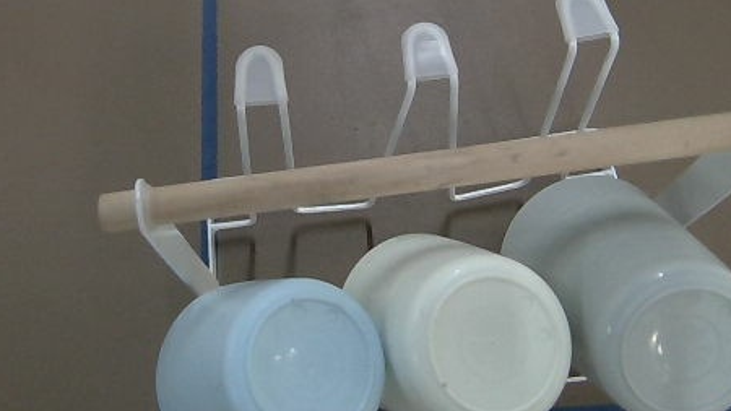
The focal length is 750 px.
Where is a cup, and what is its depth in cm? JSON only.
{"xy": [668, 327], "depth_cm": 24.0}
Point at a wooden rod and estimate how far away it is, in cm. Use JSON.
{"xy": [648, 142], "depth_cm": 25.6}
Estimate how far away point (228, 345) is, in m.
0.248
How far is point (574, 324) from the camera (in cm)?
25.5
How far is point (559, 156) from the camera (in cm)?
25.6
